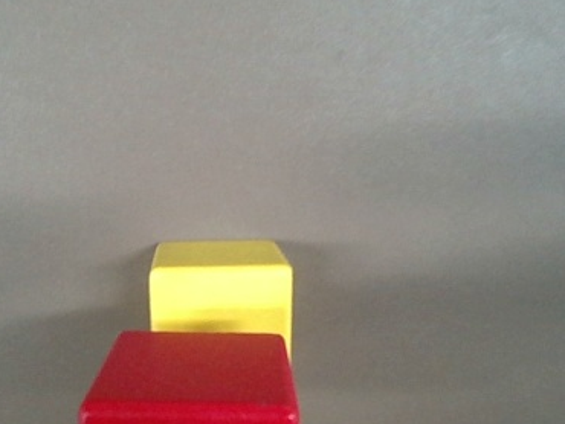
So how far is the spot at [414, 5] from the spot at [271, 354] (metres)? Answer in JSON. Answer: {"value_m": 0.159}
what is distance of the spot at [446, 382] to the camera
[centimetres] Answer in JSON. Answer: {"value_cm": 27.4}
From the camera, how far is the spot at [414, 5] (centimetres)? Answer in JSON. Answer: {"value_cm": 24.9}
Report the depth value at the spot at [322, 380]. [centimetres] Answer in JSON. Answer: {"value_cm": 26.7}
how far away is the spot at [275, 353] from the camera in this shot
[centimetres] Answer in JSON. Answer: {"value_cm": 16.5}
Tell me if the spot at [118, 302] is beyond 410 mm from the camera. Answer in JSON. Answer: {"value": false}
